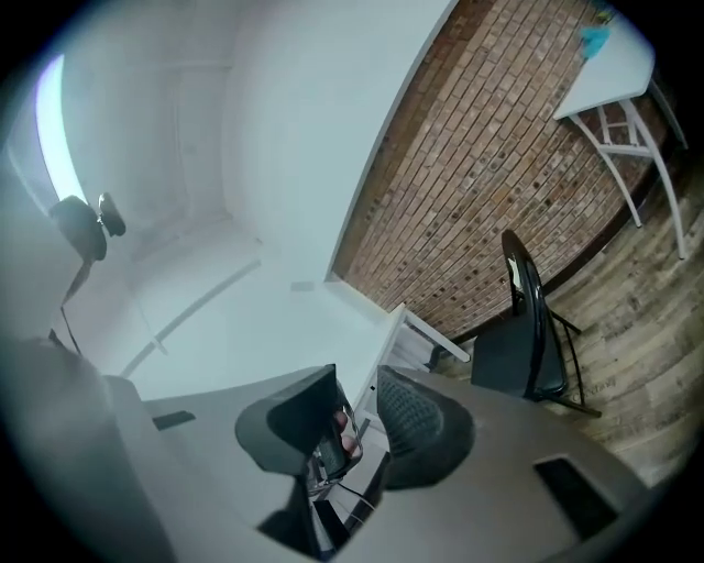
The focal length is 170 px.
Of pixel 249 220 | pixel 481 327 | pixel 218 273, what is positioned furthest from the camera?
pixel 249 220

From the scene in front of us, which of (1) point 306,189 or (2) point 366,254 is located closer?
(1) point 306,189

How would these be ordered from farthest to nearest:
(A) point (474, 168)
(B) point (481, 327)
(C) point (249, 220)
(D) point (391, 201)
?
(C) point (249, 220), (B) point (481, 327), (D) point (391, 201), (A) point (474, 168)

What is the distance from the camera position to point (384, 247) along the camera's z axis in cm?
119.2

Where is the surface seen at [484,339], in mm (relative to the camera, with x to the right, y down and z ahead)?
(618, 265, 655)

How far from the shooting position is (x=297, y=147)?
0.876m

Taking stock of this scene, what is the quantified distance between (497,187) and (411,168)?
0.470 m

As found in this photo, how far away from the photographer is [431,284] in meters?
1.160

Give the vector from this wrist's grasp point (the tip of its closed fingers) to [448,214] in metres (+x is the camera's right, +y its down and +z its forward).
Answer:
(0.542, -0.451, 0.737)

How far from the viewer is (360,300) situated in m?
1.581

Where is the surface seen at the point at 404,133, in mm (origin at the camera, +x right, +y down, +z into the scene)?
(263, -811, 692)

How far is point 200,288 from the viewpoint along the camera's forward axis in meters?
1.174

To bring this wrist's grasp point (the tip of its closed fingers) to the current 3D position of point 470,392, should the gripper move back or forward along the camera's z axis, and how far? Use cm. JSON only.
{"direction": "back", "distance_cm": 4.7}

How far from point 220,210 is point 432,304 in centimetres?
262.5

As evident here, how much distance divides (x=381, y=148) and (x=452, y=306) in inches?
46.78

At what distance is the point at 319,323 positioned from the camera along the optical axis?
1.365 m

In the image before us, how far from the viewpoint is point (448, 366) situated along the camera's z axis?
4.261 ft

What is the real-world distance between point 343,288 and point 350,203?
0.843m

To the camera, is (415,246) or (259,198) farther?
(259,198)

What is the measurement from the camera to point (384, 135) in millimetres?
744

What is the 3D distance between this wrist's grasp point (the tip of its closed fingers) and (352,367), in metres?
1.240

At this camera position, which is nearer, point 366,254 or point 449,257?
point 449,257

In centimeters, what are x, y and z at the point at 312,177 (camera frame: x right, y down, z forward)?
(-28.0, -70.3, 96.7)

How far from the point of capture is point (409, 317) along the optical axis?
1.143m

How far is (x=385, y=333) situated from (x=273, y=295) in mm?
1015

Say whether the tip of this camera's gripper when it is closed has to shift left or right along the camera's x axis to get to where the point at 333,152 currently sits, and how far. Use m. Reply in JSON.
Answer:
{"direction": "left", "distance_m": 0.118}

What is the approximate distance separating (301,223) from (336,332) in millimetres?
939
